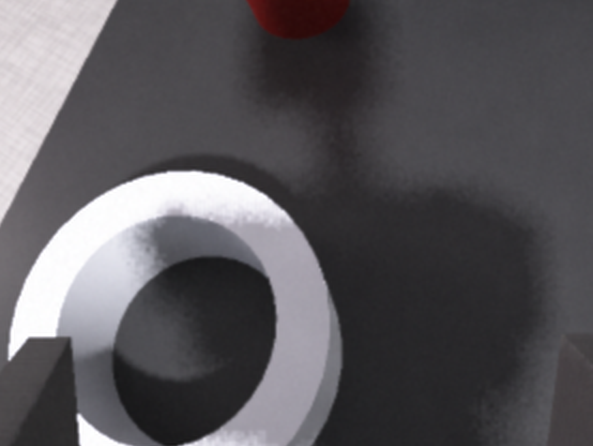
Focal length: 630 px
Depth comparison of pixel x=439, y=391 and pixel x=142, y=31: the farther is pixel x=142, y=31.
The straight-line distance between pixel x=328, y=322 and pixel x=424, y=202 is 8.3 cm.
Looking at pixel x=424, y=202 and pixel x=24, y=335, the one further back is pixel x=424, y=202.
Of the two, pixel x=328, y=322 and pixel x=90, y=191, the farther is pixel x=90, y=191.
Pixel x=382, y=292 is at a depth of 24.9 cm.
